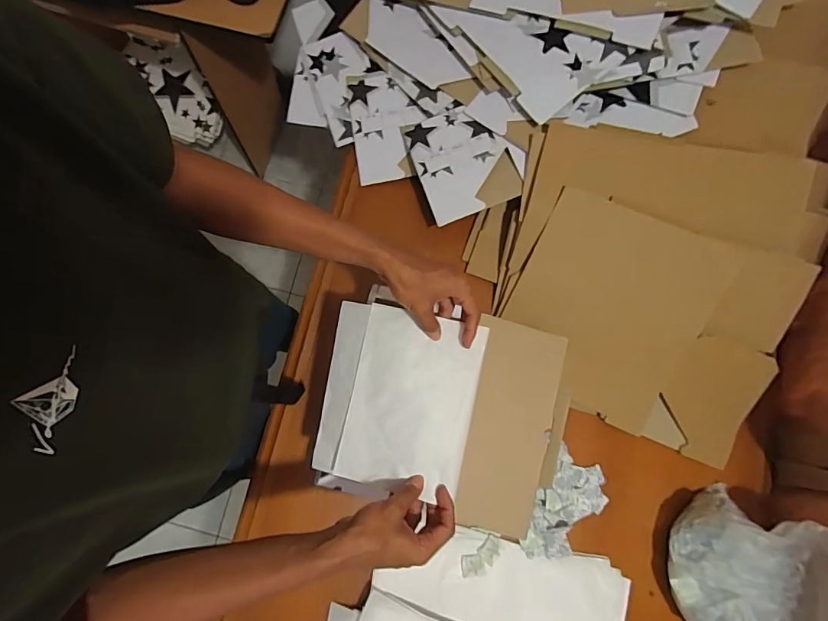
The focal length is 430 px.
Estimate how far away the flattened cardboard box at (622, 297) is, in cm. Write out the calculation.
Edges: (667, 223), (573, 406)
Physical size ≈ 31.4 cm
Apparent size = √((667 − 573)² + (406 − 223)²) = 206 px
Depth = focal length × physical size ÷ apparent size = 430 × 31.4 ÷ 206 = 65.5 cm
